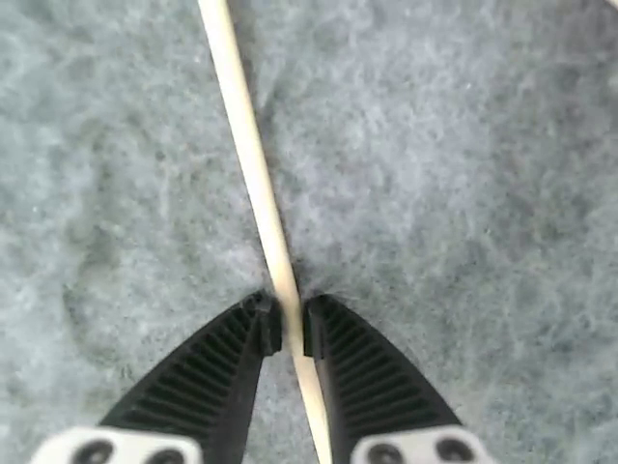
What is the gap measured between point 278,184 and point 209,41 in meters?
0.034

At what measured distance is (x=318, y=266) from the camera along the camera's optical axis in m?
0.112

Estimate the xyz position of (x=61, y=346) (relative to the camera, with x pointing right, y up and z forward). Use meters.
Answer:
(-0.067, -0.030, 0.114)

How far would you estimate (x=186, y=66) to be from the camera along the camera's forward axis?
3.79 inches

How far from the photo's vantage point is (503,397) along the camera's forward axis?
12.8cm

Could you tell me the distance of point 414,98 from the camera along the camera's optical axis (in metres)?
0.101

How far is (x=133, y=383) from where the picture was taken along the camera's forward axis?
0.119 m

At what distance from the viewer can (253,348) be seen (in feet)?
0.333

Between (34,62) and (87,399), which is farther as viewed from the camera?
(87,399)

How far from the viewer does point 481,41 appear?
0.099 meters

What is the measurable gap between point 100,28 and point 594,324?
144 mm

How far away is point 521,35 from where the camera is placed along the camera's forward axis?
99 mm

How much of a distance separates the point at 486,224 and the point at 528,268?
18 millimetres

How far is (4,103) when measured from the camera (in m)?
0.096

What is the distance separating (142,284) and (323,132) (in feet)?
0.194

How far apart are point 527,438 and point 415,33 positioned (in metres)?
0.121

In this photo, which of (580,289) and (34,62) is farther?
(580,289)

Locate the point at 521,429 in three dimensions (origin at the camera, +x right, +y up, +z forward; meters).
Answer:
(0.062, -0.060, 0.132)

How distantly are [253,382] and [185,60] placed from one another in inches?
2.94

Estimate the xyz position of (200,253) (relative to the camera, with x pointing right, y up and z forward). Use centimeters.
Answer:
(-3.0, -0.5, 10.9)
